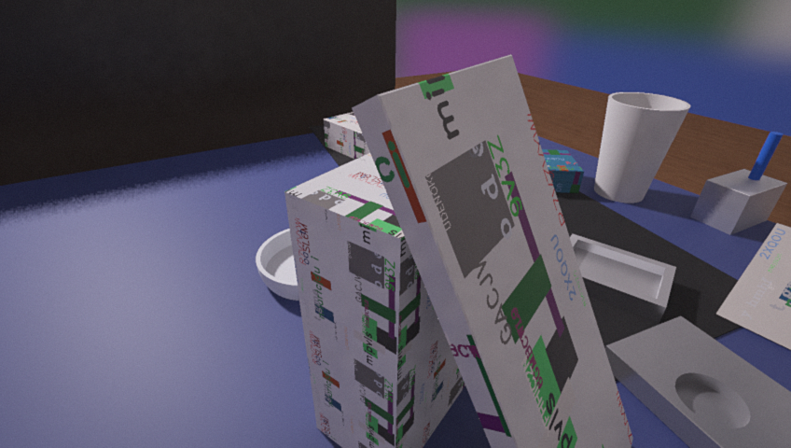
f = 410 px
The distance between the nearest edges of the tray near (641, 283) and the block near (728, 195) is 12.8 cm.
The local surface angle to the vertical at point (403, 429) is 0 deg.
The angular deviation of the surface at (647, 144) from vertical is 6 deg.
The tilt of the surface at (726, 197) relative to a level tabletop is 90 deg.
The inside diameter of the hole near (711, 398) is 3.4 cm.
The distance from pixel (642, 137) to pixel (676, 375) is 26.4 cm.
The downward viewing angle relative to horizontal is 31 deg.
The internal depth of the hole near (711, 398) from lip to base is 0.8 cm.
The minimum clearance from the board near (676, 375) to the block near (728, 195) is 18.9 cm.
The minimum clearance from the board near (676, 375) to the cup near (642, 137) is 20.5 cm.
